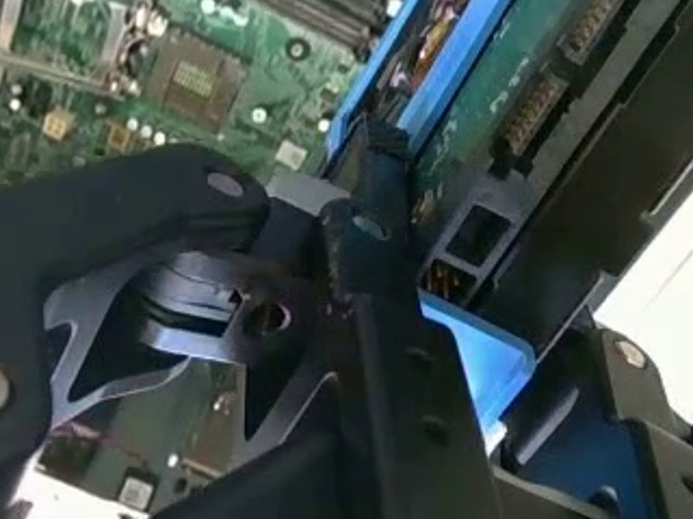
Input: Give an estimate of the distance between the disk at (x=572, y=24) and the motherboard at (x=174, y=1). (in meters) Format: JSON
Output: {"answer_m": 0.321}
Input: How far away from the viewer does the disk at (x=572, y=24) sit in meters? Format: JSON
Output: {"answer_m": 0.114}
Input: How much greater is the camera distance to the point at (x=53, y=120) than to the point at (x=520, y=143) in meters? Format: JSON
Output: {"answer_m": 0.310}
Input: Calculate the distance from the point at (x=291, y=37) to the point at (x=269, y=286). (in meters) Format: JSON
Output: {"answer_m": 0.307}
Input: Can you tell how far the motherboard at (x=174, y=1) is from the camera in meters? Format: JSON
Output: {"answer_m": 0.402}
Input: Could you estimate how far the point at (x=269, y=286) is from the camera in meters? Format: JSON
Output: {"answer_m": 0.117}
